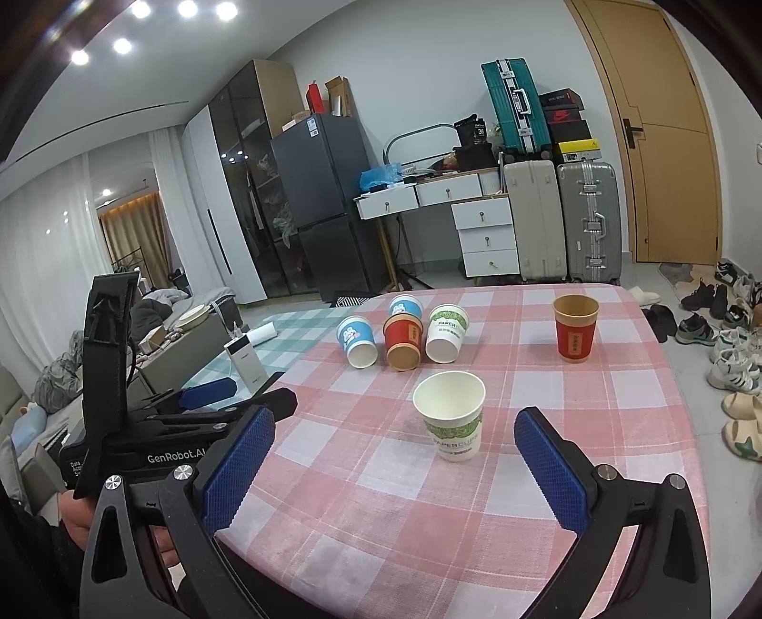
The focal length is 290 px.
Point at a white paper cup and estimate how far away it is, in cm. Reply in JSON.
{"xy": [448, 400], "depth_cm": 31.9}
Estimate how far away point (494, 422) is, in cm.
35.2
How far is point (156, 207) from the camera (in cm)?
340.6
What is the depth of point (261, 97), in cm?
186.3
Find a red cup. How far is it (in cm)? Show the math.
Position in the image: (403, 329)
Edges: (402, 313), (402, 371)
Size in the image = 371 − 313 = 58 px
Real size ≈ 10.7 cm
Distance = focal length × real size ÷ size in the image = 290 × 10.7 ÷ 58 = 53.5 cm
